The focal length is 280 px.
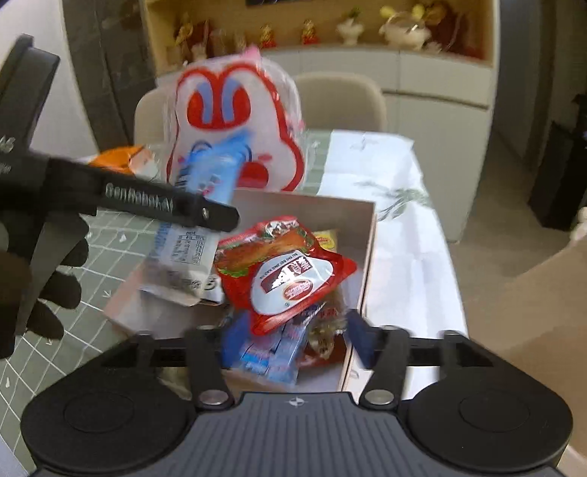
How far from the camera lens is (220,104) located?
0.309 m

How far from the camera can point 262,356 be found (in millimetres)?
178

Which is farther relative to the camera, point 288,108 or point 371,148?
point 371,148

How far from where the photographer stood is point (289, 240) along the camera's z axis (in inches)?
9.29

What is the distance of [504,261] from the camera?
1.249 meters

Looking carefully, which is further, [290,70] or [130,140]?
[130,140]

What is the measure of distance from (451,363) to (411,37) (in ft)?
4.280

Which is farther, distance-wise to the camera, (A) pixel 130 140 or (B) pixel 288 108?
(A) pixel 130 140

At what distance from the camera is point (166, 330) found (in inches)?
8.97

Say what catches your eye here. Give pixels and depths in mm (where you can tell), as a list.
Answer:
- white oval label (289, 272): 216 mm
- green grid-patterned tablecloth (101, 291): 297 mm
- open pale cardboard box (363, 257)

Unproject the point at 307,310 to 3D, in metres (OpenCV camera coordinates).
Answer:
(0.010, 0.053, 0.202)

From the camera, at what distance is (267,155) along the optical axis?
34.2 cm

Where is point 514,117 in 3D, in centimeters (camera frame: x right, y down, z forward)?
(230.3, -130.1, 205.7)

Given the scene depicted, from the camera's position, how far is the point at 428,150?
1.130m

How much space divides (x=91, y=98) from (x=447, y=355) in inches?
89.53

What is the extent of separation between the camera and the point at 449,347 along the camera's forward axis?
0.075 metres

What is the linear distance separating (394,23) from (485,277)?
1304 mm

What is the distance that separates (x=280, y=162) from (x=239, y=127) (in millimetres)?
69
